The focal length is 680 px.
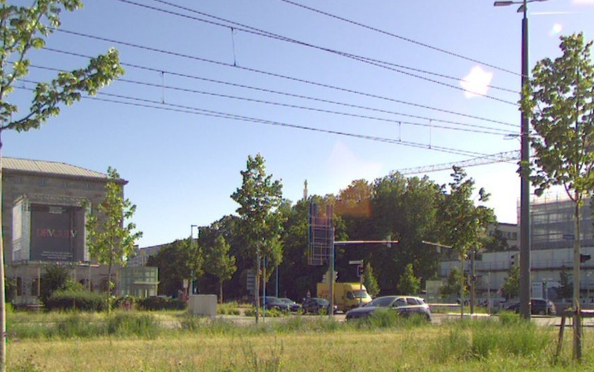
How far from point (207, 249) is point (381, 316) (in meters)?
35.3

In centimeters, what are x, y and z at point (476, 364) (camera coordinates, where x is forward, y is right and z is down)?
(1125, 295, 283)

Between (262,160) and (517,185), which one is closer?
(262,160)

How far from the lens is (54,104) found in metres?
7.36

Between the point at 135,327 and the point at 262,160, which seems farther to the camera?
the point at 262,160

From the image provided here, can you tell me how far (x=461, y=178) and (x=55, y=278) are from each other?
1383 inches

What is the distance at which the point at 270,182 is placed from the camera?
71.6 ft

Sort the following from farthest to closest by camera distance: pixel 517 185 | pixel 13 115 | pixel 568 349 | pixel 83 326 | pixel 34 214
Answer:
pixel 34 214 > pixel 517 185 > pixel 83 326 > pixel 568 349 > pixel 13 115

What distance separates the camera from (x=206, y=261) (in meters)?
55.6

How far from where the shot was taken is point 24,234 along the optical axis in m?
55.0

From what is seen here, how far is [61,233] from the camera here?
2040 inches

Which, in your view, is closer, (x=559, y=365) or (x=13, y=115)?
(x=13, y=115)

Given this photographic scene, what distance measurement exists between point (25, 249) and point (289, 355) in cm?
4861

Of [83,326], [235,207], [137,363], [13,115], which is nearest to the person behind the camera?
[13,115]

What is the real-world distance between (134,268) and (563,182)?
2241 inches

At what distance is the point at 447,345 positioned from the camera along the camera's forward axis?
1292 centimetres

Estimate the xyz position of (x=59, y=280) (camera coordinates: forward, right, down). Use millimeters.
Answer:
(51398, -18600, 7020)

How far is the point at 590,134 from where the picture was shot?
43.3ft

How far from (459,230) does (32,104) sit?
2282cm

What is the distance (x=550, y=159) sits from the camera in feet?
42.9

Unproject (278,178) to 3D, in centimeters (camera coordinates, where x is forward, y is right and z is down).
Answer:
(2232, -64, -19)

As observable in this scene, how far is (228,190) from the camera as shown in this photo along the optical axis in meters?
22.4

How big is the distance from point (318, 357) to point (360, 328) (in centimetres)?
900
